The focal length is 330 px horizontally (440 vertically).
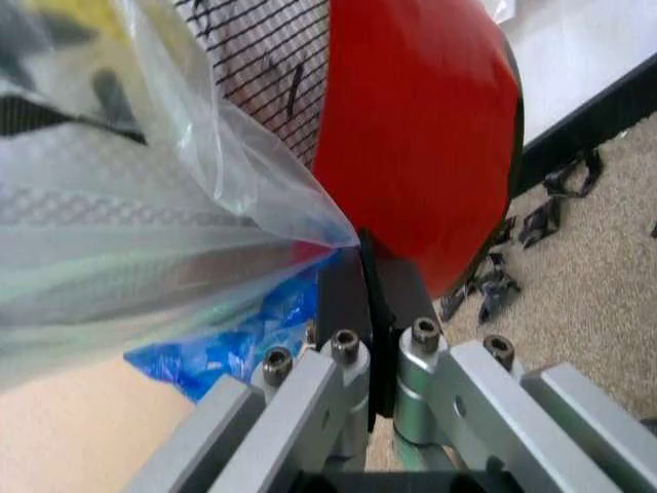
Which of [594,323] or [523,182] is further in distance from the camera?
[523,182]

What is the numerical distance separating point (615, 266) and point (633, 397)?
0.107 metres

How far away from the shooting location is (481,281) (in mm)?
473

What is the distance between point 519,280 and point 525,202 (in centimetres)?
10.7

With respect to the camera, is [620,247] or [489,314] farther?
[489,314]

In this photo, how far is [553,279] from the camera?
38.7 centimetres

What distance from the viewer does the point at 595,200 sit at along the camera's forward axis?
388 mm

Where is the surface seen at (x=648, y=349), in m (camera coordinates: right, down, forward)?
(0.284, 0.067, 0.288)

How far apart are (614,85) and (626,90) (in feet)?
0.041

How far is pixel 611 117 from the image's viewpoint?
39.5cm

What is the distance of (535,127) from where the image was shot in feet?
1.452

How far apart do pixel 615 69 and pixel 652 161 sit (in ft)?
0.286

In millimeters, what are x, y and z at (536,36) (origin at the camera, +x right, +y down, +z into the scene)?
(250, -186, 387)

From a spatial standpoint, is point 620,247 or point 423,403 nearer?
point 423,403

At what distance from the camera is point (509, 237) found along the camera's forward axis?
0.474 metres

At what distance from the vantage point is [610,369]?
0.990 feet

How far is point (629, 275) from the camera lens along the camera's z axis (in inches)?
12.76
